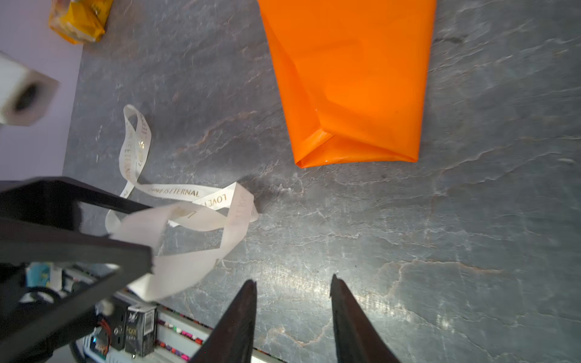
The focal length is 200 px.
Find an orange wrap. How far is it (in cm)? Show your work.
Pixel: (349, 50)
Opposite edges: (278, 83), (425, 83)
Apparent span = 425 - 278 = 147 px
True span ≈ 16.0 cm
Depth = focal length · true span / apparent span = 200 · 16.0 / 147 = 21.8 cm
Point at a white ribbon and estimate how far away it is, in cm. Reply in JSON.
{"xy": [212, 197], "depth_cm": 31.6}
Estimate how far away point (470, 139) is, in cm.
19.8
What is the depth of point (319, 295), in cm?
23.8
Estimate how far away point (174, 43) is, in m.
0.394
